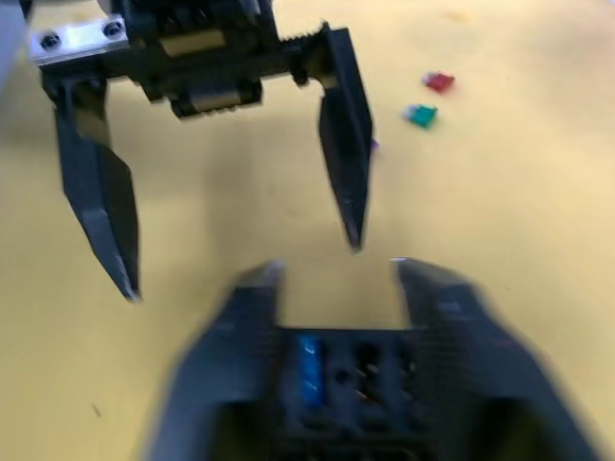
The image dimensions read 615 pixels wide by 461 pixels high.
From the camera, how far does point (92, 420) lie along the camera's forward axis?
0.458 feet

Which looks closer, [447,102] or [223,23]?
[223,23]

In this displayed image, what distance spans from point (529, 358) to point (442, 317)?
0.01 metres

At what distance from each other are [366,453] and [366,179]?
86 mm

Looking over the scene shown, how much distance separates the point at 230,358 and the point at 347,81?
0.11 meters

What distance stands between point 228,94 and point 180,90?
19mm

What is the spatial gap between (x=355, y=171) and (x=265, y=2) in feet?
0.21

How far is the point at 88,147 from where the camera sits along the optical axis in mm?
126

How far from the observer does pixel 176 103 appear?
16.7 centimetres

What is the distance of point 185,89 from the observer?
0.16 meters

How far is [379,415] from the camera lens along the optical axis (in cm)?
12.7

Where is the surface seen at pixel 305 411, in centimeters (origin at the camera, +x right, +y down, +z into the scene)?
(-0.1, 5.5, 12.6)

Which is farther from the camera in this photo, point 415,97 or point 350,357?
point 415,97

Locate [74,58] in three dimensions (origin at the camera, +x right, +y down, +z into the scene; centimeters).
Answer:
(-7.4, -5.5, 13.2)

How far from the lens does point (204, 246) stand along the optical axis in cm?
19.0

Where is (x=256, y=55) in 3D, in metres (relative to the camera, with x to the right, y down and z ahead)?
(-0.019, -0.065, 0.155)

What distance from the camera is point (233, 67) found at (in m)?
0.16

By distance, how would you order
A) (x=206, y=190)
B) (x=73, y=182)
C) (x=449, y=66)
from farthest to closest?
(x=449, y=66) → (x=206, y=190) → (x=73, y=182)

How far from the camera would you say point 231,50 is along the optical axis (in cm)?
14.7

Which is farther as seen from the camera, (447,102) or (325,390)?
(447,102)

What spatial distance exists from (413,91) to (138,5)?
201mm

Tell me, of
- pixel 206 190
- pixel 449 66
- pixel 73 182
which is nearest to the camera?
pixel 73 182

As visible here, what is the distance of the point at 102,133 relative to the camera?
139 millimetres
